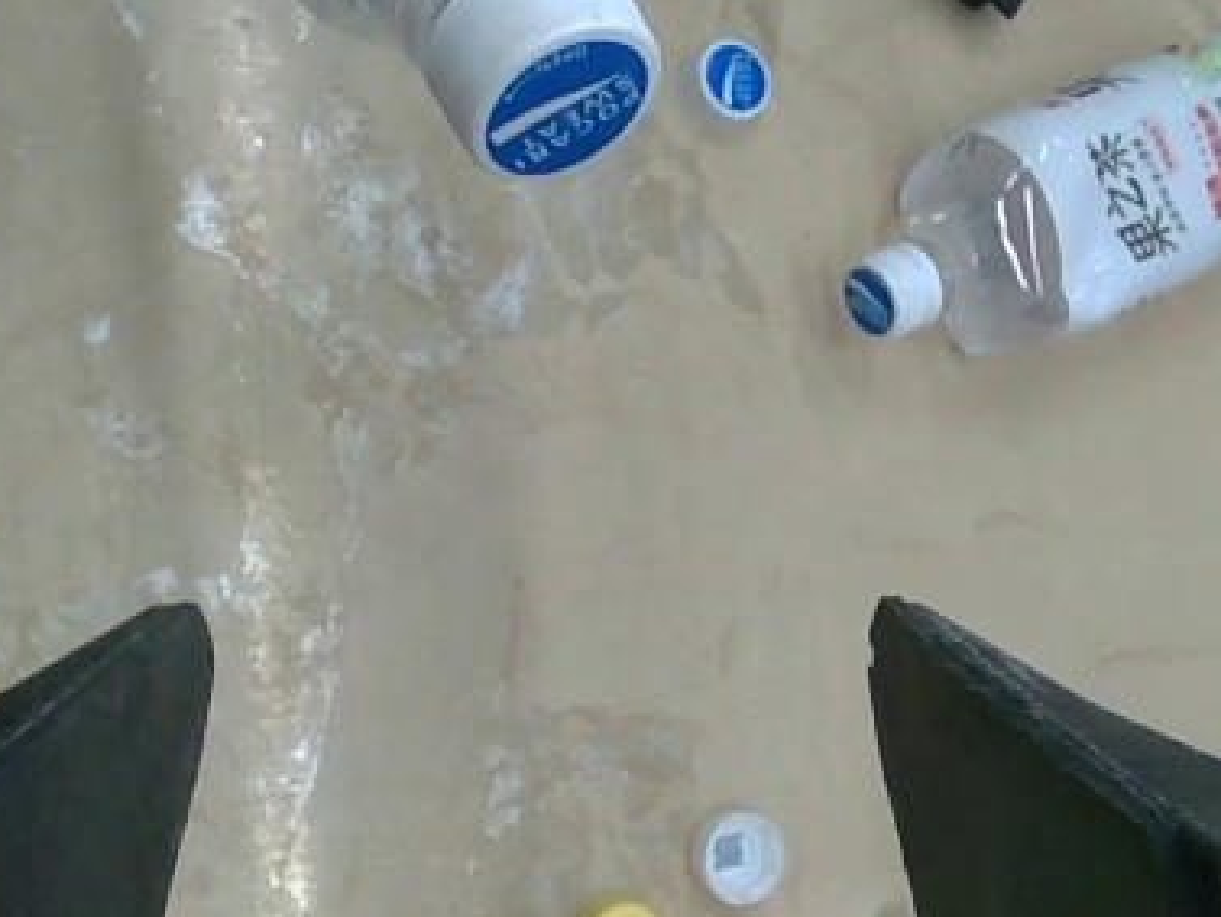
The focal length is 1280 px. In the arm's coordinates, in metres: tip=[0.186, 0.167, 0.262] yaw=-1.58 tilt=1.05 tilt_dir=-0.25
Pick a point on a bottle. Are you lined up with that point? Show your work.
Bottle: pixel (1067, 208)
Going straight down, the gripper lands at: (223, 636)
Offset right in the picture ≈ 0.264 m
Offset up in the picture ≈ 0.143 m
Picture right, in the arm's axes = (cos(yaw), sin(yaw)) = (cos(-1.58), sin(-1.58)) = (-0.009, -1.000)
Picture up, in the arm's axes = (-sin(yaw), cos(yaw)) = (1.000, -0.009)
Move = offset right · picture right + offset up · picture up = 0.264 · (-0.009, -1.000) + 0.143 · (1.000, -0.009) = (0.141, -0.265) m
Target = tip + move = (0.186, 0.167) + (0.141, -0.265) = (0.327, -0.098) m
Length of the move = √(0.141² + (-0.265)²) = 0.300 m
Lined up (within 0.02 m)? 0.300 ≥ 0.02, so no
